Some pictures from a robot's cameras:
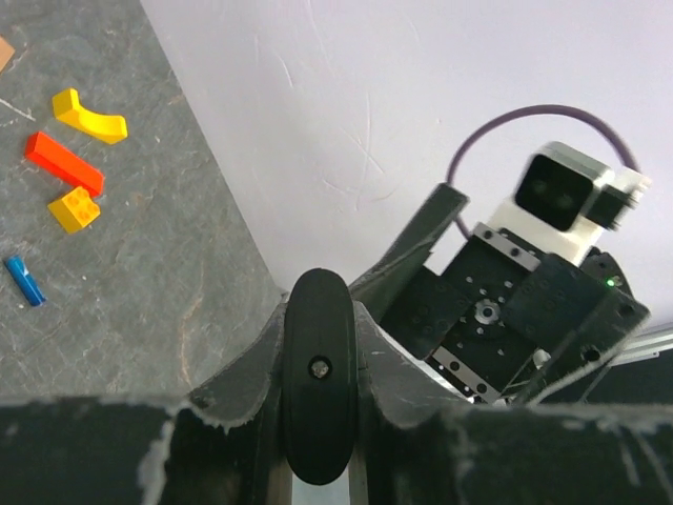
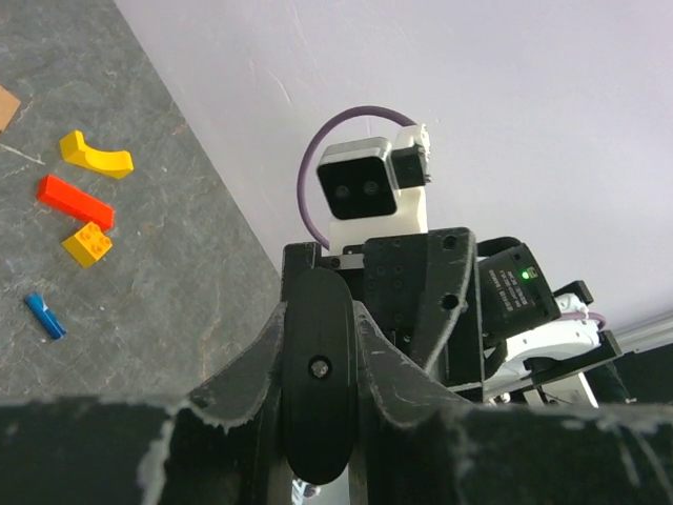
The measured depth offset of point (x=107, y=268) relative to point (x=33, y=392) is 122 millimeters.
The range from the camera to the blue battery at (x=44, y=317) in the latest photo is 369 millimeters.
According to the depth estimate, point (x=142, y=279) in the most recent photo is 502 millimeters from the camera.
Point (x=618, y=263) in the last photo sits 781 millimeters from the camera.
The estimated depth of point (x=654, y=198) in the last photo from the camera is 737 millimeters.
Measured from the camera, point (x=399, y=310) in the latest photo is 243 millimeters away.
